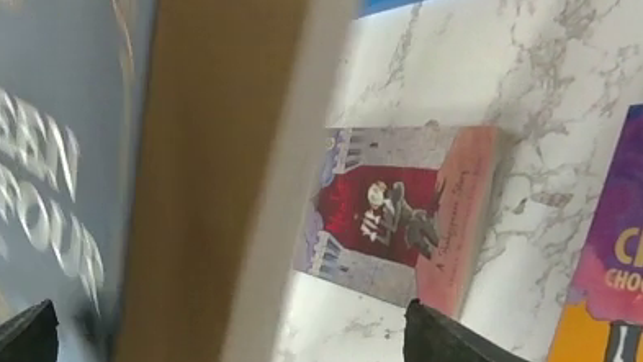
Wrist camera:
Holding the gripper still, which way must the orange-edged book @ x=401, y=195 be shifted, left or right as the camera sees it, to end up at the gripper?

left

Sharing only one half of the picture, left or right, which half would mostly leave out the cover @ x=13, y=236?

right

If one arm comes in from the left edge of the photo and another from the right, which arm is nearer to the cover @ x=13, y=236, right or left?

left

